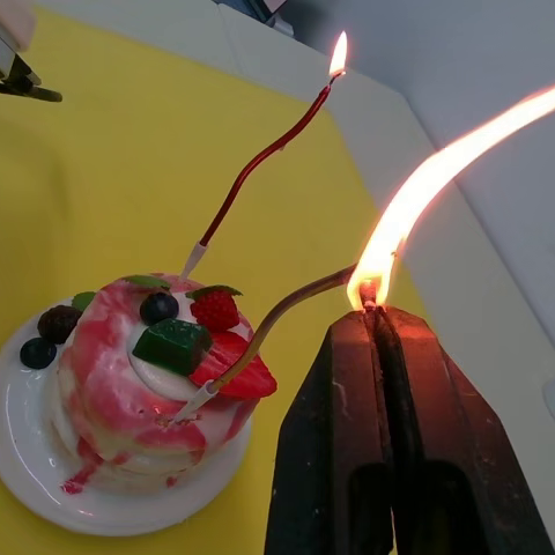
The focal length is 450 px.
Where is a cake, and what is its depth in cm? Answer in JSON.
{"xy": [145, 340], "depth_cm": 16.3}
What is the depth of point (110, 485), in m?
0.182
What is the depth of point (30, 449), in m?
0.184
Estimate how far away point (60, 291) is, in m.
0.243
